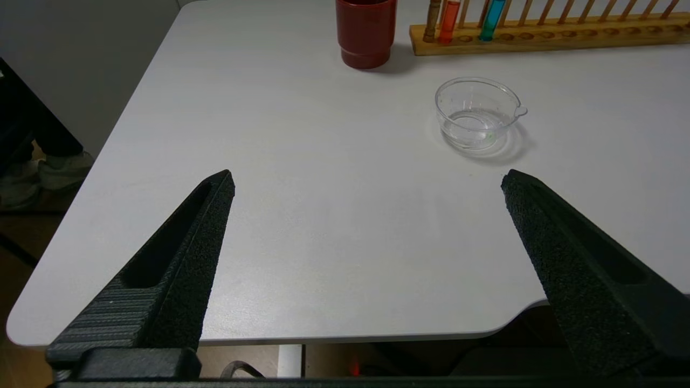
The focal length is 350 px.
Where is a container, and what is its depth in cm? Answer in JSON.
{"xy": [480, 109], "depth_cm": 40.8}
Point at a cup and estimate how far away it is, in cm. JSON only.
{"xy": [360, 49], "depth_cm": 44.8}
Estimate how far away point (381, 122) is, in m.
0.408
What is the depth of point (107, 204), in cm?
35.2
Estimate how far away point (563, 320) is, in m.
0.089
